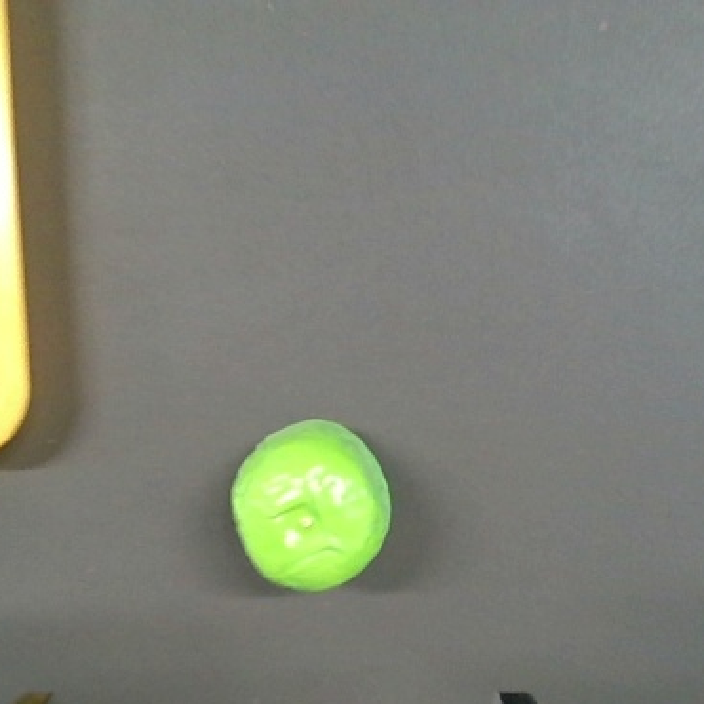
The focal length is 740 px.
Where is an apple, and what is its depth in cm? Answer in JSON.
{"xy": [311, 507], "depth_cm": 30.9}
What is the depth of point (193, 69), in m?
0.35
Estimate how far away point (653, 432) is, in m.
0.36
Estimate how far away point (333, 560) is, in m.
0.31
